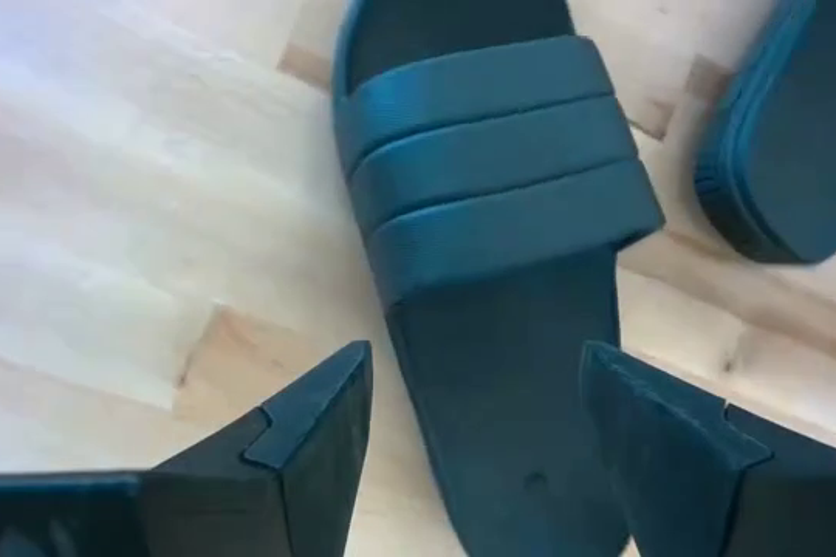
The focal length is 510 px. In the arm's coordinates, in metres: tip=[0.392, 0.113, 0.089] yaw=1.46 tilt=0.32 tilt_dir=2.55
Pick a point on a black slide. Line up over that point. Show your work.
Black slide: pixel (503, 201)
Spot straight below the gripper: (441, 316)
Offset right in the image ≈ 0.019 m
Offset up in the image ≈ 0.039 m
Image right, in the arm's axes = (cos(yaw), sin(yaw)) = (cos(1.46), sin(1.46)) = (0.111, 0.994)
Image up, in the arm's axes = (-sin(yaw), cos(yaw)) = (-0.994, 0.111)
Move = offset right * image right + offset up * image up = 0.019 * (0.111, 0.994) + 0.039 * (-0.994, 0.111) = (-0.037, 0.023) m
Target = tip + move = (0.392, 0.113) + (-0.037, 0.023) = (0.355, 0.136) m
Distance to move = sqrt((-0.037)^2 + 0.023^2) = 0.044 m
Lined up to begin with (within 0.02 m)? 0.044 >= 0.02, so no
